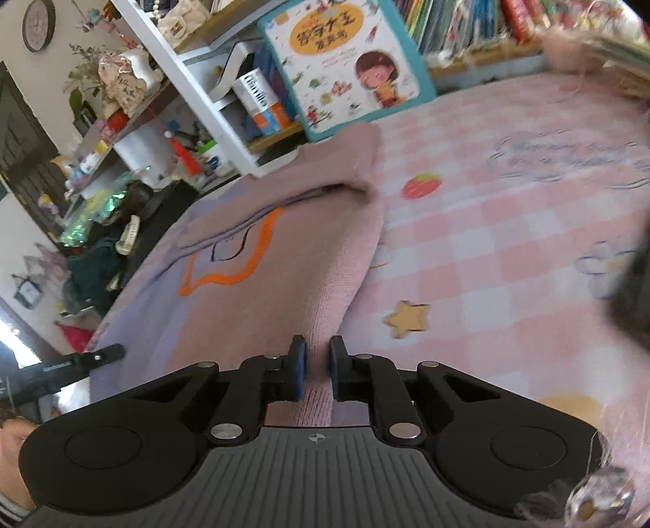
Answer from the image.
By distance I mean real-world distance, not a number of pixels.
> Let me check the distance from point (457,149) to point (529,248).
about 16.2 centimetres
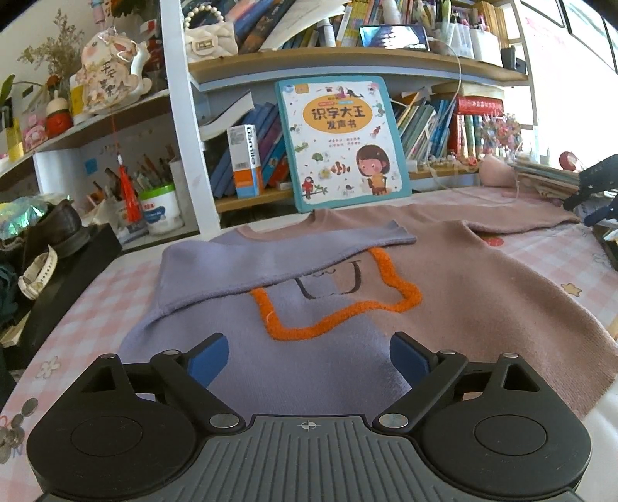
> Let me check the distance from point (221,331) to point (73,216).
about 41.1 centimetres
